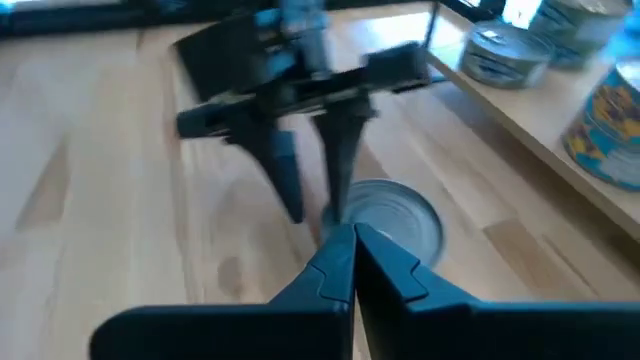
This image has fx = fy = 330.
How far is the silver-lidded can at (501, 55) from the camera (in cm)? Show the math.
Real size ≈ 8.1 cm
Edges: (466, 44), (545, 70)
Size in the image = √((545 − 466)² + (70 − 44)²) = 83 px
Depth = focal length × real size / size in the image = 330 × 8.1 / 83 = 32.2 cm
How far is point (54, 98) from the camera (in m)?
0.373
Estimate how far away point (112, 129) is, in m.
0.338
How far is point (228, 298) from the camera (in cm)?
22.0
